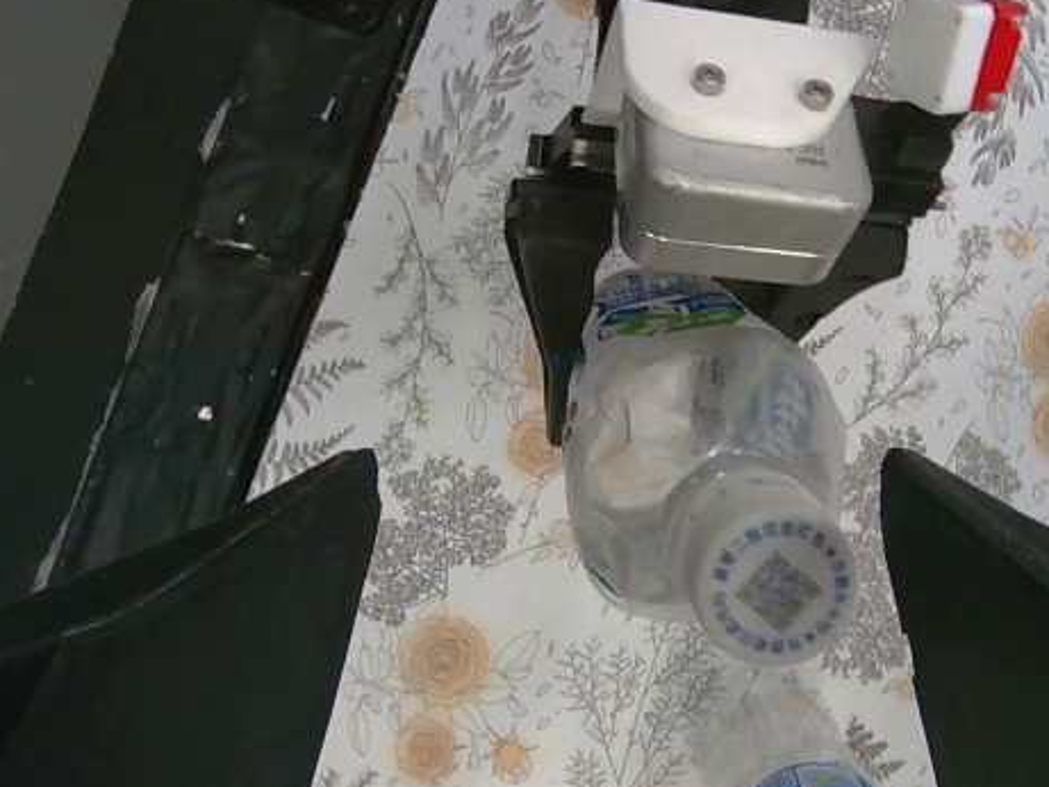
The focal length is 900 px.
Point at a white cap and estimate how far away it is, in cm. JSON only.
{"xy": [767, 574], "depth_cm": 15.1}
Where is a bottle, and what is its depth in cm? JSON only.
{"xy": [704, 437], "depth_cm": 18.6}
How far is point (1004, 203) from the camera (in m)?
0.431
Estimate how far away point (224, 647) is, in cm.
9.4
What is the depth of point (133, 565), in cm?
9.6
